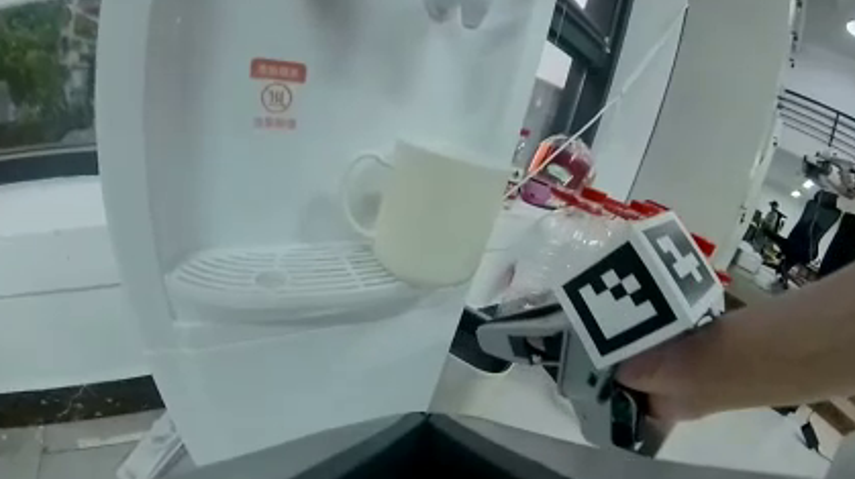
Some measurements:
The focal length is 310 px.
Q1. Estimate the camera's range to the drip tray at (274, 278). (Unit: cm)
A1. Approximately 18.7 cm

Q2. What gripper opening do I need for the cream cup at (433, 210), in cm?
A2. Approximately 10.7 cm

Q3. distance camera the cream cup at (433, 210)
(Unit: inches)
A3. Approximately 7.4 in

